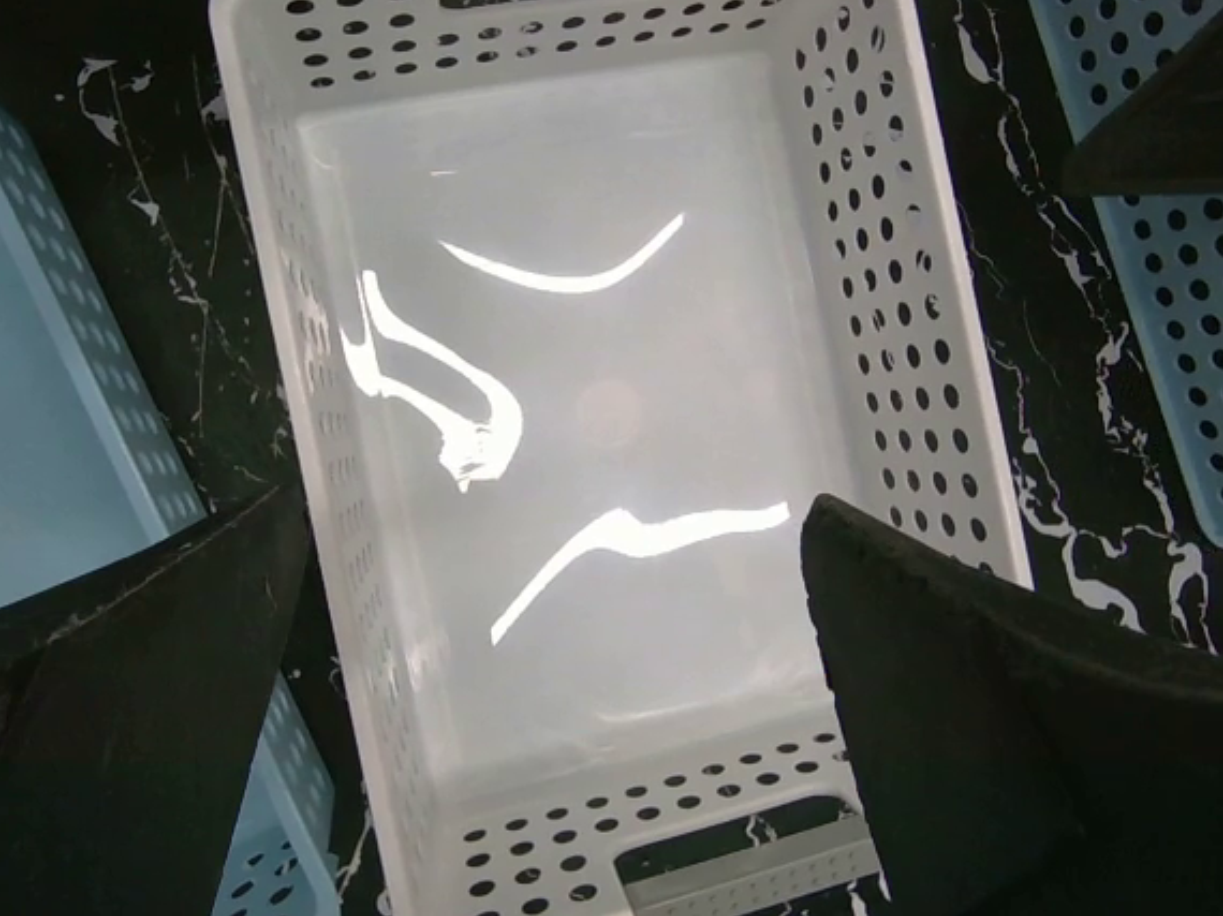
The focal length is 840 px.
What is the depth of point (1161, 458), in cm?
36.1
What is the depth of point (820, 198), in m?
0.325
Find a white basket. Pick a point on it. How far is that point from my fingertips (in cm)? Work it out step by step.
Where the fingertips would meet: at (549, 516), depth ≈ 14.9 cm
White basket: at (621, 294), depth ≈ 32.7 cm
Forward = object depth - fingertip depth = 32.7 - 14.9 = 17.8 cm
Right of the fingertips ≈ 2.6 cm
Down from the fingertips ≈ -6.3 cm
Distance = √(forward² + right² + down²) = √(17.8² + 2.6² + (-6.3)²) = 19.1 cm
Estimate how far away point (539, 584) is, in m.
0.318
